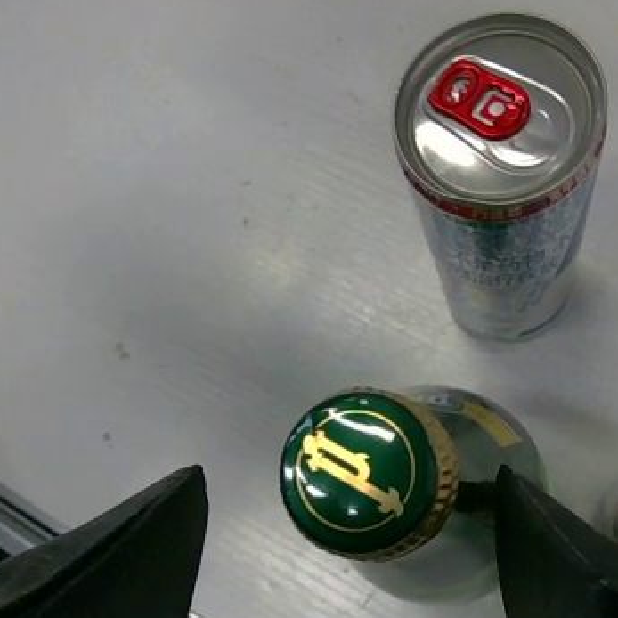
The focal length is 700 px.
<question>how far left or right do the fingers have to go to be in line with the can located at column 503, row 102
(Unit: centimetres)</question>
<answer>The side offset from the fingertips to the can located at column 503, row 102 works out to 3.6 cm to the right.</answer>
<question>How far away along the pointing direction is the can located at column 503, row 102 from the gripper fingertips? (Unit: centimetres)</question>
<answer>Measured along the approach axis, the fingertips are short of the can located at column 503, row 102 by 8.2 cm.</answer>
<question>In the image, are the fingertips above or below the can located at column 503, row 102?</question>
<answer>The fingertips appear below the can located at column 503, row 102 in the image.</answer>
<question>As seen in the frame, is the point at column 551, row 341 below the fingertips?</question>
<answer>Nope.</answer>
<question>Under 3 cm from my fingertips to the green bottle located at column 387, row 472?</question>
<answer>Nope.</answer>
